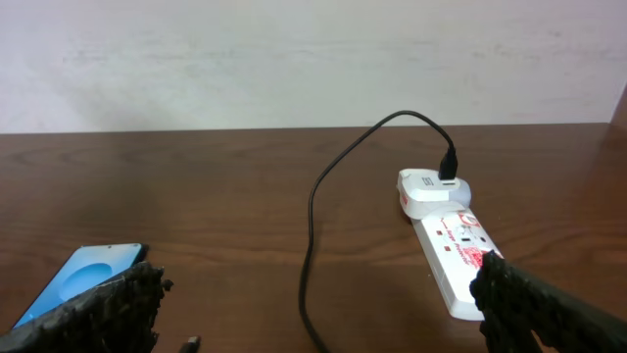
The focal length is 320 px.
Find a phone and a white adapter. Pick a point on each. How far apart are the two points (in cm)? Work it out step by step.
Phone: pixel (96, 263), depth ≈ 31.7 cm
White adapter: pixel (456, 241), depth ≈ 29.9 cm
Difference in the image plane ≈ 35.4 cm
Depth difference = 31.7 - 29.9 = 1.8 cm
Straight-line distance = √(difference in the image plane² + depth difference²) = √(35.4² + 1.8²) = 35.4 cm
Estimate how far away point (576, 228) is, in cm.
34.6
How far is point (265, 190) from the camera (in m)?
0.44
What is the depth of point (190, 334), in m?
0.26
